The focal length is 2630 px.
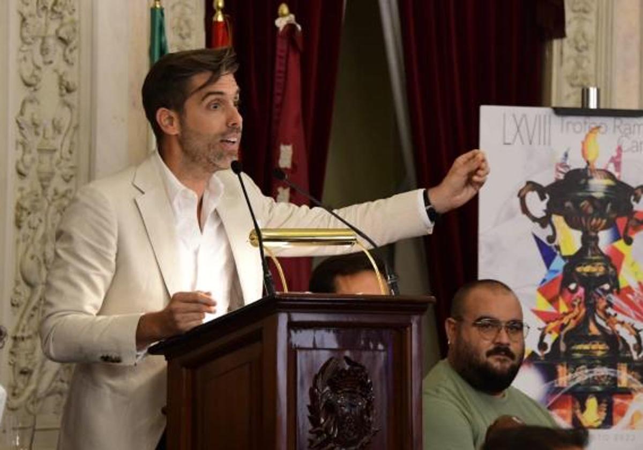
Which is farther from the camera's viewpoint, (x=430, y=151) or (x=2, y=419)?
(x=430, y=151)

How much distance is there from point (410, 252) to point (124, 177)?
5577mm

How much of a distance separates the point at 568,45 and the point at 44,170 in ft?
10.3

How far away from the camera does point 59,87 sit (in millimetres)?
10256

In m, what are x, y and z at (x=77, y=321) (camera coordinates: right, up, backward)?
(-0.64, -0.25, -6.93)

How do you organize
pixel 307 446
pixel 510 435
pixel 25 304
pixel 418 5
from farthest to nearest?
pixel 418 5 > pixel 25 304 > pixel 510 435 > pixel 307 446

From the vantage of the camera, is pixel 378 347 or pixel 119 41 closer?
pixel 378 347

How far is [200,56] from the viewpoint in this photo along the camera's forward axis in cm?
743

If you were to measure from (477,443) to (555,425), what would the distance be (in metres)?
0.86

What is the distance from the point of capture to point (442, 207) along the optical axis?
7679 mm

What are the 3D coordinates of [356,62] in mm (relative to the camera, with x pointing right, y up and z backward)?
(186, 863, -13956)

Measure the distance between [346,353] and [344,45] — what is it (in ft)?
26.2

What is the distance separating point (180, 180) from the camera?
293 inches

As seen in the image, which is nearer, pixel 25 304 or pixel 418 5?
pixel 25 304

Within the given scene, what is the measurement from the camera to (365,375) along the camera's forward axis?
599 cm

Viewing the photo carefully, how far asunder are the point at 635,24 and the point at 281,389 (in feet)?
22.7

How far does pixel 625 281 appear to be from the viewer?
34.1 feet

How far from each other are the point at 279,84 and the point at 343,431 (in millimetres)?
5758

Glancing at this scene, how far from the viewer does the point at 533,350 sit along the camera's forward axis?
10277 mm

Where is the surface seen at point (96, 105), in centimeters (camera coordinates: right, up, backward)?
(-88, 47, -1036)

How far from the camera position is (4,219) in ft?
32.8

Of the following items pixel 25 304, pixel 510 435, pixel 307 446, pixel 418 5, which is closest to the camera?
pixel 307 446

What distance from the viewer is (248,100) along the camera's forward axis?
1160cm
